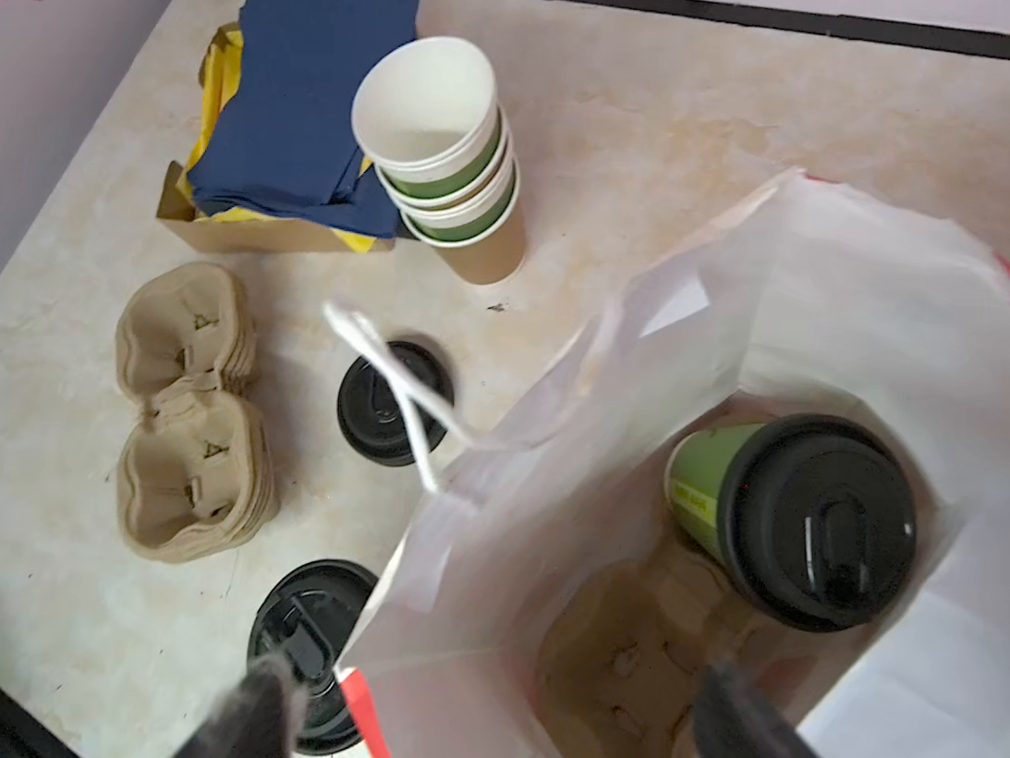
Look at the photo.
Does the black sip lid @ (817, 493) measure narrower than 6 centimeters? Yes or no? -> No
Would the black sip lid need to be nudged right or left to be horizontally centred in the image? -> left
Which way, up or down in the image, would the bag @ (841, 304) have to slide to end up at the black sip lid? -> down
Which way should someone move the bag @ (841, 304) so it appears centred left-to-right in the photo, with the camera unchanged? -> left
